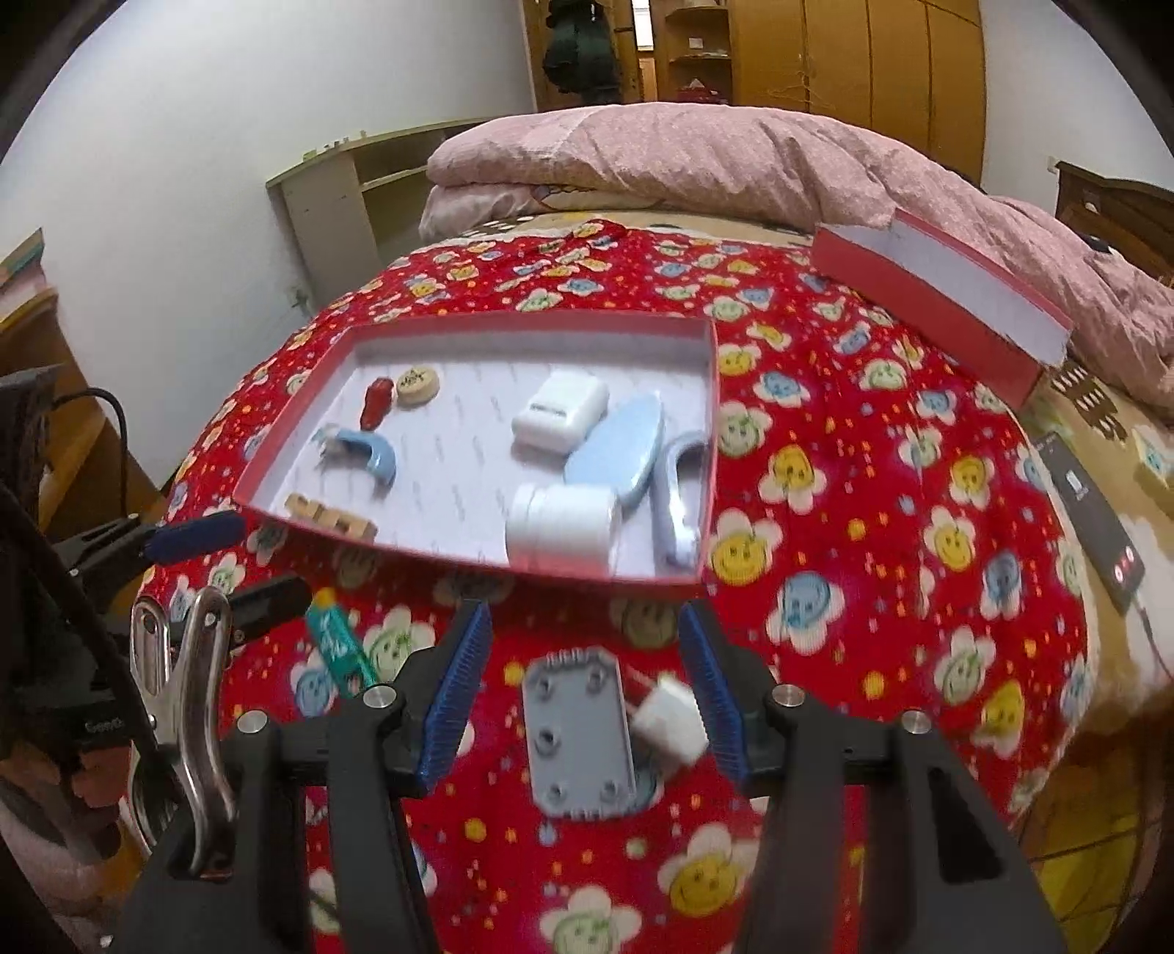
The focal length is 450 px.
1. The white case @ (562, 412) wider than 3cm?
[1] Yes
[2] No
1
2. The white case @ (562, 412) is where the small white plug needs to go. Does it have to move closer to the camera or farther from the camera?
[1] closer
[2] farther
2
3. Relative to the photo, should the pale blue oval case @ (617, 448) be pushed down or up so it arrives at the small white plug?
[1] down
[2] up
1
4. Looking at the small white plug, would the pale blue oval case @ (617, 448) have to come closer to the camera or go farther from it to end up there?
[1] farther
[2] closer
2
